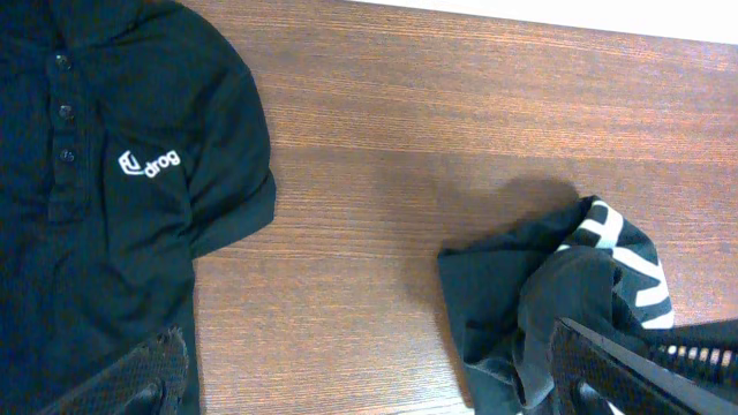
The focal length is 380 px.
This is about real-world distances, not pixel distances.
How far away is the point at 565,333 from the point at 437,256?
0.921 feet

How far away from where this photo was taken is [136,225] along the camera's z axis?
302 millimetres

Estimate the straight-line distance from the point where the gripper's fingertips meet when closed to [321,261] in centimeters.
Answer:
25.6

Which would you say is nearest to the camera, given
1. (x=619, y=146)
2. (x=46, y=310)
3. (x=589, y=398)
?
(x=589, y=398)

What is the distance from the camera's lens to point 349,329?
0.348 metres

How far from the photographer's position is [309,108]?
0.354 m

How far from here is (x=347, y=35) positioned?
0.366 metres

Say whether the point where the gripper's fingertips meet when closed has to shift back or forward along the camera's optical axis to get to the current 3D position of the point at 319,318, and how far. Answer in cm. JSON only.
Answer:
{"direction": "forward", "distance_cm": 24.8}

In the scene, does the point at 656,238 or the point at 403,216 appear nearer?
the point at 403,216

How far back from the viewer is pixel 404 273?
1.186 ft

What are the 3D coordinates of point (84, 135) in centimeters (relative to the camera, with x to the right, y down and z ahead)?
(-23.4, -6.0, 30.5)

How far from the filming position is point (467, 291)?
1.173ft

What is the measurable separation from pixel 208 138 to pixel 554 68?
0.364 meters

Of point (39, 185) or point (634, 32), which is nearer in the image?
point (39, 185)

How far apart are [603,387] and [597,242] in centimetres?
29.3

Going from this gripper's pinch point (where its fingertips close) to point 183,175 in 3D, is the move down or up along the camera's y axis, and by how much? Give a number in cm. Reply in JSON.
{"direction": "up", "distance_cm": 6.1}

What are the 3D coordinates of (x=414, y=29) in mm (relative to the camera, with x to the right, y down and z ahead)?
(46, -182, 379)

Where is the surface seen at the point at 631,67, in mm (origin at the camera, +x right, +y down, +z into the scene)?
(302, -163, 428)

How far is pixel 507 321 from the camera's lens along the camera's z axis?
0.356 m

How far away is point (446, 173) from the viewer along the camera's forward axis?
1.235 ft

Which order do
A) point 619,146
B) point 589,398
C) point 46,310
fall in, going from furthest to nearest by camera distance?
1. point 619,146
2. point 46,310
3. point 589,398

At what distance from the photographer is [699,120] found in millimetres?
443

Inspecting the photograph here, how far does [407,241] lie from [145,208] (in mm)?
230

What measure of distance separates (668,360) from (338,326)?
0.804 feet

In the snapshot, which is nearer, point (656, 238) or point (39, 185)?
point (39, 185)

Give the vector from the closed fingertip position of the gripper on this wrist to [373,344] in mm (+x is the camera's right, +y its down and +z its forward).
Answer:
(4, 94, 256)

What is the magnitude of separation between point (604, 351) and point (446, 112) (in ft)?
1.091
